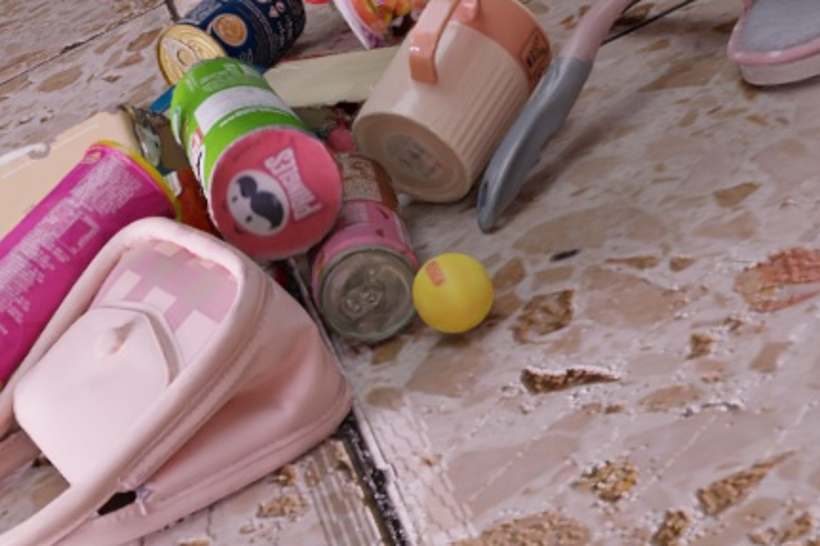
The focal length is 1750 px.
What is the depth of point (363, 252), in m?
0.933
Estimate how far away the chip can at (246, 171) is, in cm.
100.8
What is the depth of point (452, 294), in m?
0.856
